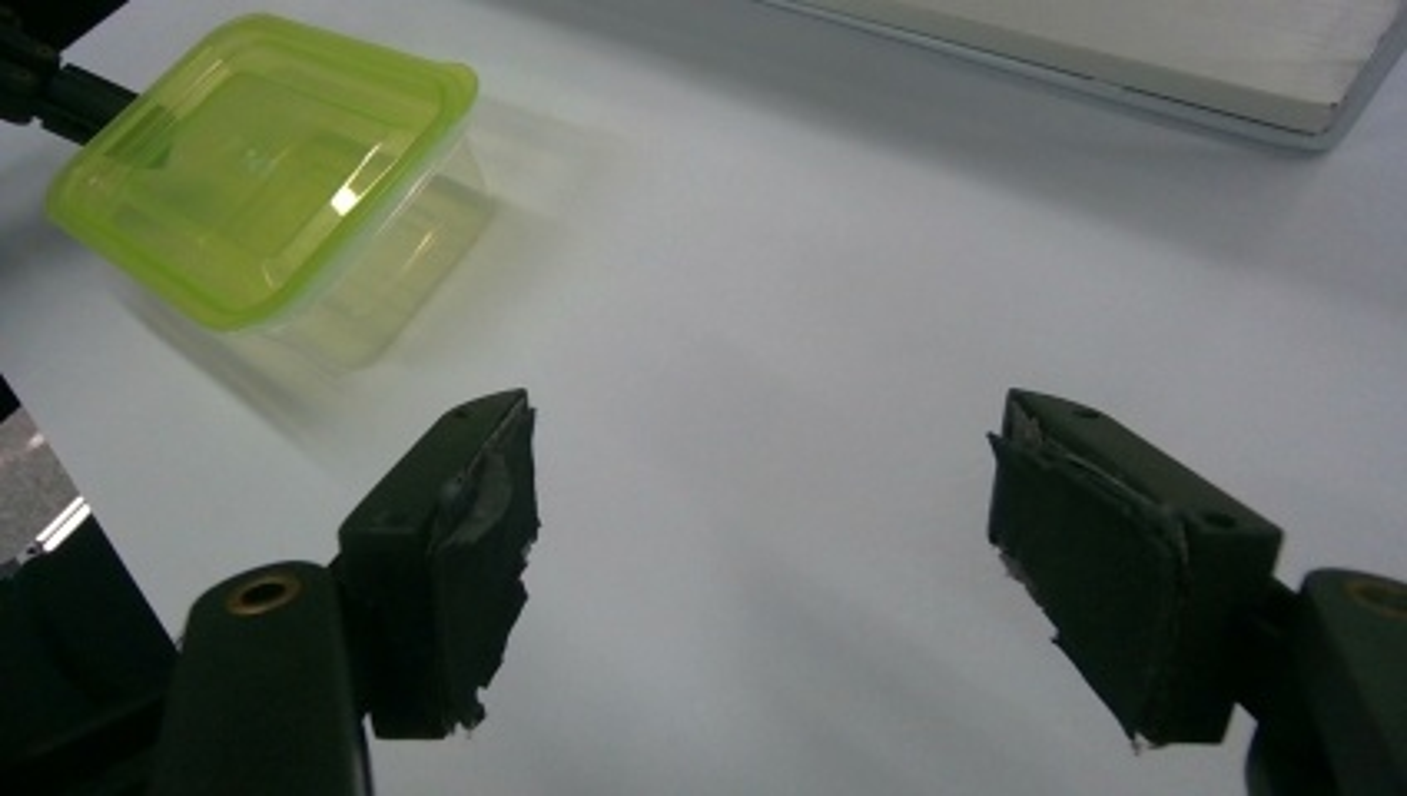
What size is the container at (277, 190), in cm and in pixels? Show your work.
Real size ≈ 11.2 cm
Edges: (190, 314), (381, 47)
Apparent size = √((381 - 190)² + (314 - 47)²) = 328 px
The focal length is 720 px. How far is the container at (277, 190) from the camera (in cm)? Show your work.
Depth = focal length · real size / apparent size = 720 · 11.2 / 328 = 24.6 cm
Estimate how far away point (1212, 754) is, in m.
0.140
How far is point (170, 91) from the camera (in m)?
0.282
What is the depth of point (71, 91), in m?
0.291
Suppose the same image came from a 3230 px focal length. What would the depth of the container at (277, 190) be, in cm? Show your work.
Depth = focal length · real size / apparent size = 3230 · 11.2 / 328 = 110.3 cm
